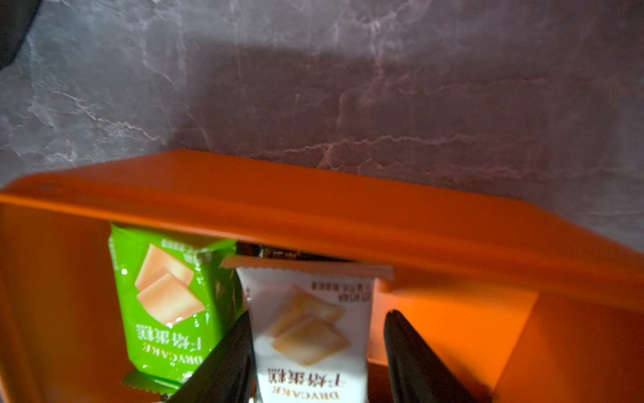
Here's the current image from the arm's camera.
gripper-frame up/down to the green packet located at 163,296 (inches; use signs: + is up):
+0.8
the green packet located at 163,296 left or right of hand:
left
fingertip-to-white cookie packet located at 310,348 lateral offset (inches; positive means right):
-0.1
